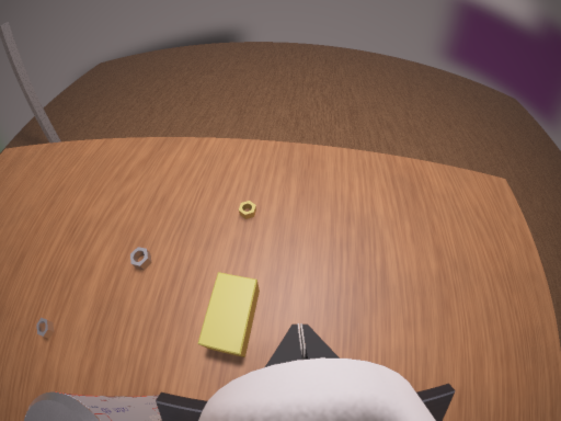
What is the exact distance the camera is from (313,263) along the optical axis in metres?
0.23

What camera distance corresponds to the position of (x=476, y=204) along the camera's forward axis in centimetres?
27.4

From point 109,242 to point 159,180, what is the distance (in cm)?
10.1

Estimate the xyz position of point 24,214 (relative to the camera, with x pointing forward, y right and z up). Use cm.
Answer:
(25.7, -41.2, -0.6)

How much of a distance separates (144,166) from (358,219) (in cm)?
28.5

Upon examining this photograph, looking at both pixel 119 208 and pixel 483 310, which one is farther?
pixel 119 208

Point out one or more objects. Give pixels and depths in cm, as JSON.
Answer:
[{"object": "block", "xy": [230, 315], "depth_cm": 17.0}, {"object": "nut", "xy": [247, 206], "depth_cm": 26.3}]

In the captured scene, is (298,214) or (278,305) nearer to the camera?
(278,305)

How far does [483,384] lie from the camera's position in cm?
14.2

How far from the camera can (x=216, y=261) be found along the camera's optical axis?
0.23 metres

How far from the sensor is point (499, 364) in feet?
0.49

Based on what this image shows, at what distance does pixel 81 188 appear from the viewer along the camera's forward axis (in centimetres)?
28.8

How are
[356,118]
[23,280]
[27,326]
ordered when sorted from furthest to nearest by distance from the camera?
[356,118] > [23,280] > [27,326]

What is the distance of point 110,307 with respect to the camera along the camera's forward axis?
192mm

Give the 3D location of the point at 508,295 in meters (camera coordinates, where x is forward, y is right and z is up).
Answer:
(0.193, 0.261, -0.097)

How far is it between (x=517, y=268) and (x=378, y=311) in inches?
8.42

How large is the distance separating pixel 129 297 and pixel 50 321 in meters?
0.11

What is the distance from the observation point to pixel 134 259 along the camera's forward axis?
0.22 m
